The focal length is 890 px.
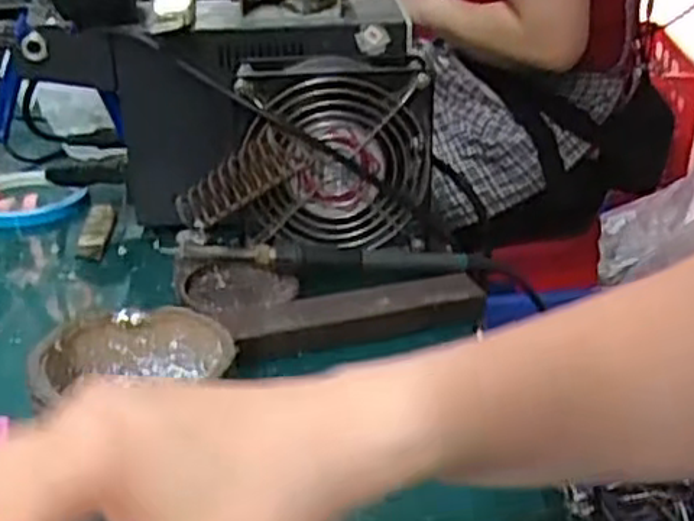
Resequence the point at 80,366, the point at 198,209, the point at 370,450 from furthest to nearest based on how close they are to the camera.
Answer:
1. the point at 198,209
2. the point at 80,366
3. the point at 370,450

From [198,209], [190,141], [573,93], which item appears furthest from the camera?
[573,93]

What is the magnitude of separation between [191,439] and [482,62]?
881 millimetres

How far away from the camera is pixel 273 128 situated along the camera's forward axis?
529 mm

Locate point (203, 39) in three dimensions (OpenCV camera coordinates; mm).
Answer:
(-88, -135, 547)

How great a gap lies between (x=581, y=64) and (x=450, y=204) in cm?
23.1

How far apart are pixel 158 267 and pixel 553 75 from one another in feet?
2.136

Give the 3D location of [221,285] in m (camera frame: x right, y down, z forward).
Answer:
(-0.075, 0.015, 0.535)

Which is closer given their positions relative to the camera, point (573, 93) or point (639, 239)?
point (573, 93)

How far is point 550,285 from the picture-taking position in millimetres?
1256

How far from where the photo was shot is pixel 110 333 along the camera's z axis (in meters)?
0.429

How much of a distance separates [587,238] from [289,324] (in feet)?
2.772

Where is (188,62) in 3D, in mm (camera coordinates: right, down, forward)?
(-94, -117, 530)

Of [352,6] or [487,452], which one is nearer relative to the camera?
[487,452]

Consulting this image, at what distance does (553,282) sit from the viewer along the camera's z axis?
1.255 m

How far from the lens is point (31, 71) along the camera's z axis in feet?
1.814

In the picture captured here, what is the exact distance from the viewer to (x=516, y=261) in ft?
3.997

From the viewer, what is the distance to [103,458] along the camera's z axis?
24.2 centimetres

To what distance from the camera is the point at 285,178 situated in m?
0.531

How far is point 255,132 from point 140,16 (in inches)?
4.70

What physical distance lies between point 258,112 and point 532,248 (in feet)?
2.455

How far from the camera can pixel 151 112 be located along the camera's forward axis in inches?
23.15
